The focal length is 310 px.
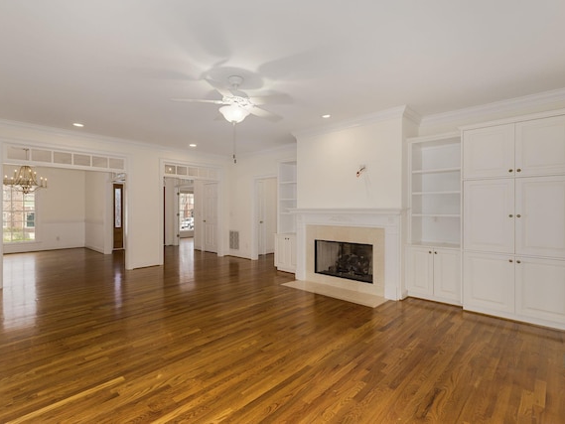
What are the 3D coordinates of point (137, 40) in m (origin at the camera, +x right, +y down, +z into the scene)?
(-1.23, -1.45, 2.59)

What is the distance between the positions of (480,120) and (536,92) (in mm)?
664

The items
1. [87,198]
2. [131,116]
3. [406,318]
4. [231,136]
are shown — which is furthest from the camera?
[87,198]

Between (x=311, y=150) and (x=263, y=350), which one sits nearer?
(x=263, y=350)

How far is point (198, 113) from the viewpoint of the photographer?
181 inches

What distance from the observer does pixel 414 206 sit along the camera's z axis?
4.80 m

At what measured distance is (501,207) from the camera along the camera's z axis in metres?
3.75

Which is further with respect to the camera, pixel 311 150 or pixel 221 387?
pixel 311 150

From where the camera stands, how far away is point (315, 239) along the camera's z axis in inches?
215

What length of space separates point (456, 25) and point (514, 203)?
7.40 ft

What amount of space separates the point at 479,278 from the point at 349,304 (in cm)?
164

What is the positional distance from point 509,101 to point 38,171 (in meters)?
11.6

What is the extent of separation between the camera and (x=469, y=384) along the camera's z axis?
2.38 meters

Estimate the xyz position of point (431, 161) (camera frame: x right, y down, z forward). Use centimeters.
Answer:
(233, -79, 488)

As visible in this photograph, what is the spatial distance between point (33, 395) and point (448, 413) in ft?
9.36

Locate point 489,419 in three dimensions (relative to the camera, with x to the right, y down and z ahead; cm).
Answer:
(132, 132, 200)

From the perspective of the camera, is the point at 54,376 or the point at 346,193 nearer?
the point at 54,376

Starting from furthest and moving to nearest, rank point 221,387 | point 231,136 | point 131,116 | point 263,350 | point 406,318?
1. point 231,136
2. point 131,116
3. point 406,318
4. point 263,350
5. point 221,387

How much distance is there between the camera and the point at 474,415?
6.66ft

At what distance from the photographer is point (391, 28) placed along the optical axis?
2495mm

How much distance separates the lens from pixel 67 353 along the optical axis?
2777mm

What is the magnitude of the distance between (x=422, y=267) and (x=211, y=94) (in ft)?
12.2

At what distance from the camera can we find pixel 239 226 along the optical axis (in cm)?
824
